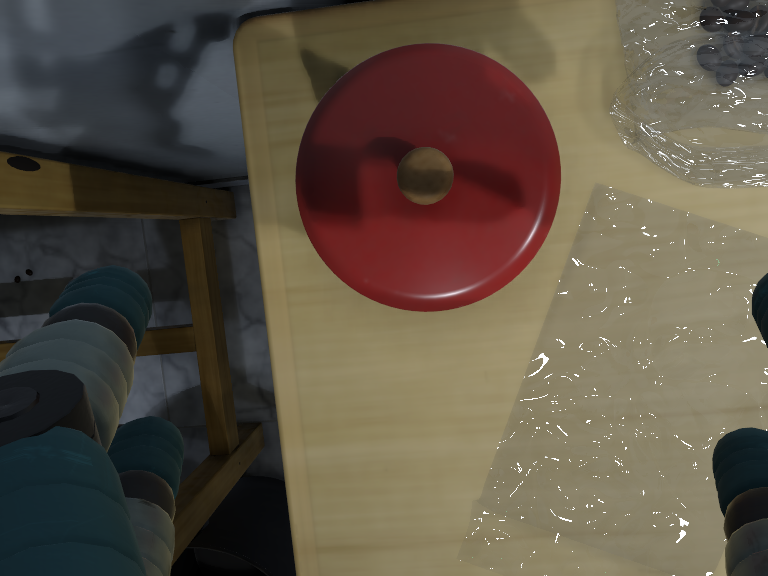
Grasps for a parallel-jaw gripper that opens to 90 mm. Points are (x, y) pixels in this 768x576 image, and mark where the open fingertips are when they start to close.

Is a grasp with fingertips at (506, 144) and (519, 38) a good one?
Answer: No

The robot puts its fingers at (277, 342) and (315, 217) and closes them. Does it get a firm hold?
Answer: No

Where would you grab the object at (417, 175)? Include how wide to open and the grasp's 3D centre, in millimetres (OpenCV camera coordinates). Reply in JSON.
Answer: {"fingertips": [[358, 191], [491, 164]], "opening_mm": 37, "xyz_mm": [11, -30, 165]}

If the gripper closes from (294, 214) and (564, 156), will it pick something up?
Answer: Yes

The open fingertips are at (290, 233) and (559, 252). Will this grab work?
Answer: Yes

